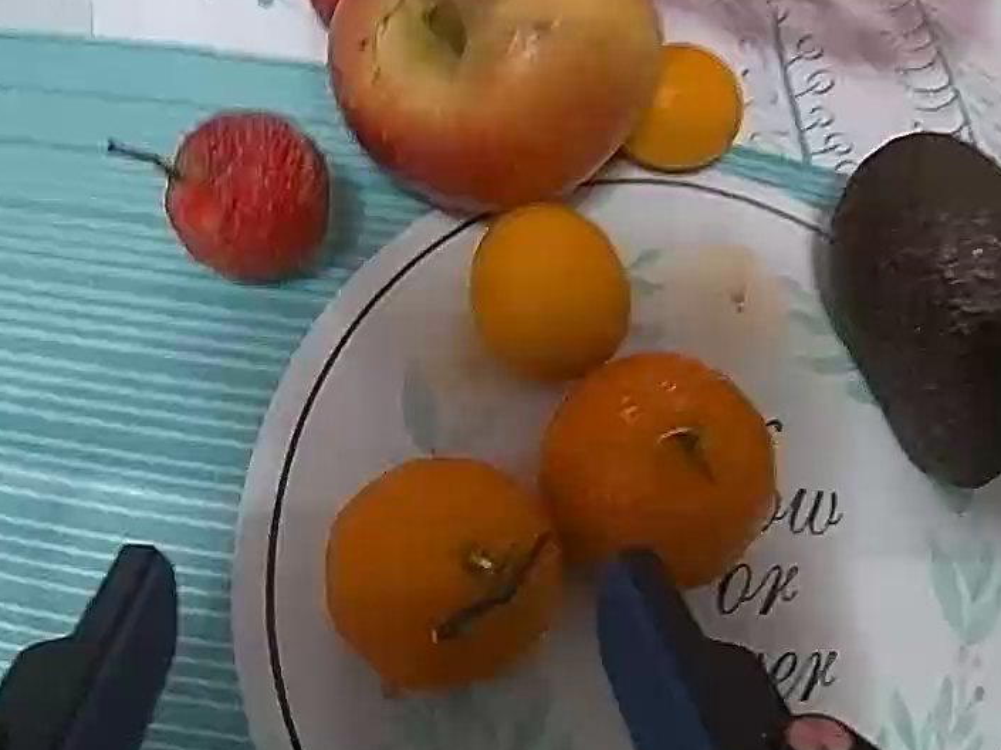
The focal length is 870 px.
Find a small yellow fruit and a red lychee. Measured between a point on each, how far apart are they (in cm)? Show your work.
Small yellow fruit: at (548, 291), depth ≈ 16.1 cm
Red lychee: at (247, 213), depth ≈ 16.0 cm
Offset in the image plane ≈ 5.8 cm
Depth offset = 16.1 − 16.0 = 0.1 cm
Distance = √(offset in the image plane² + depth offset²) = √(5.8² + 0.1²) = 5.8 cm
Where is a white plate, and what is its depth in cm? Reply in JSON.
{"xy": [922, 661], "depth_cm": 16.6}
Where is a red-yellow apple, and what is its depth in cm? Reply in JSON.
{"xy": [496, 50], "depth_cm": 14.8}
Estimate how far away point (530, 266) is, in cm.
16.2
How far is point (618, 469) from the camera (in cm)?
14.2
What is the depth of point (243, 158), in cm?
16.1
